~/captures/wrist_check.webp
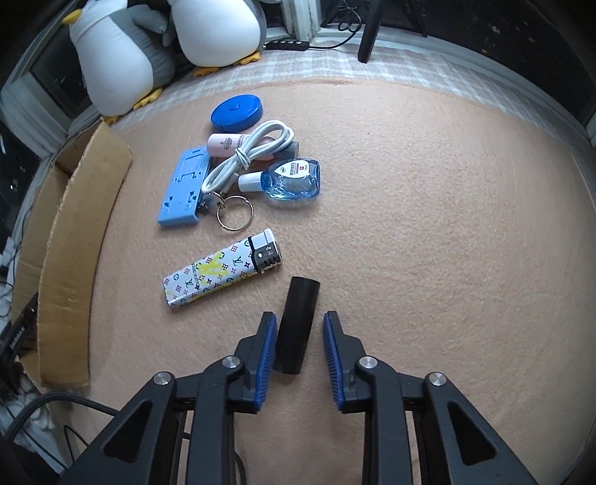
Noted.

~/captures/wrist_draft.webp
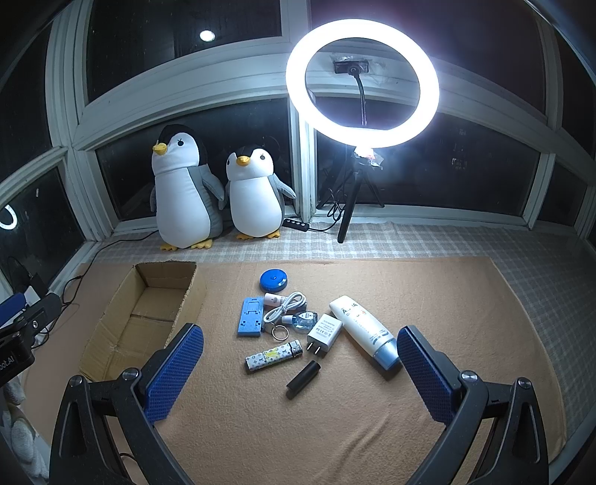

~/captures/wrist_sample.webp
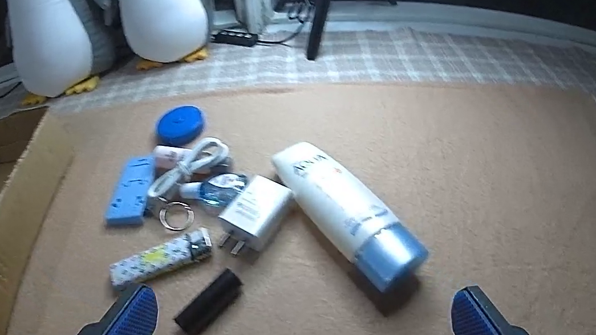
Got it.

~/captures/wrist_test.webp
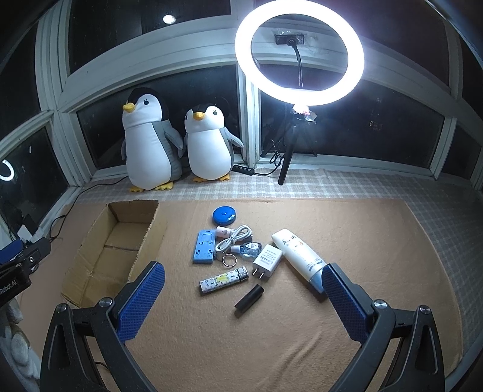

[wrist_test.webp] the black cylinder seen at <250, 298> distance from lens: 10.2 in
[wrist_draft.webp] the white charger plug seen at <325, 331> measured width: 1.5 in
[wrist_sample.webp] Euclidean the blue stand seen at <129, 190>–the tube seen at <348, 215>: 7.5 in
